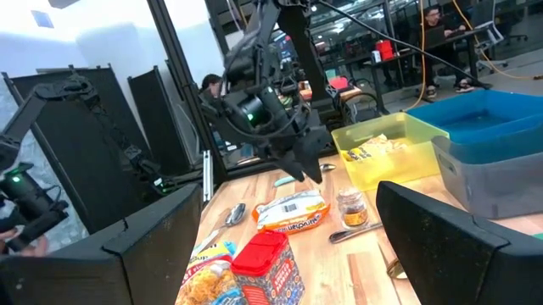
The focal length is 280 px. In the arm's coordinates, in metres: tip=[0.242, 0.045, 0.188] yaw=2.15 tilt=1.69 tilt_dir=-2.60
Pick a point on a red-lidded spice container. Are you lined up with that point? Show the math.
Red-lidded spice container: pixel (265, 268)
Where the gripper would land if it went straight down: below the picture
Offset right in the picture ~ -0.062 m
Offset up in the picture ~ 0.141 m
Picture right, in the arm's axes = (cos(yaw), sin(yaw)) = (cos(2.15), sin(2.15)) = (-0.547, 0.837)
Picture up, in the arm's axes = (-sin(yaw), cos(yaw)) = (-0.837, -0.547)
Move = offset right * picture right + offset up * picture up = -0.062 * (-0.547, 0.837) + 0.141 * (-0.837, -0.547) = (-0.084, -0.129) m
Goal = tip + move = (0.242, 0.045) + (-0.084, -0.129) = (0.158, -0.084) m
Length of the move = sqrt((-0.084)**2 + (-0.129)**2) = 0.154 m
Lined up (within 0.02 m)? 0.154 >= 0.02, so no
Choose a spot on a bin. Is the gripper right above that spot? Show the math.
Bin: pixel (490, 169)
Where the gripper would land if it went straight down: below the picture
Offset right in the picture ~ 0.223 m
Offset up in the picture ~ 0.214 m
Picture right, in the arm's axes = (cos(yaw), sin(yaw)) = (cos(2.15), sin(2.15)) = (-0.547, 0.837)
Picture up, in the arm's axes = (-sin(yaw), cos(yaw)) = (-0.837, -0.547)
Move = offset right * picture right + offset up * picture up = 0.223 * (-0.547, 0.837) + 0.214 * (-0.837, -0.547) = (-0.301, 0.070) m
Goal = tip + move = (0.242, 0.045) + (-0.301, 0.070) = (-0.059, 0.115) m
Length of the move = sqrt((-0.301)**2 + 0.070**2) = 0.309 m
Lined up (within 0.02 m)? 0.309 >= 0.02, so no
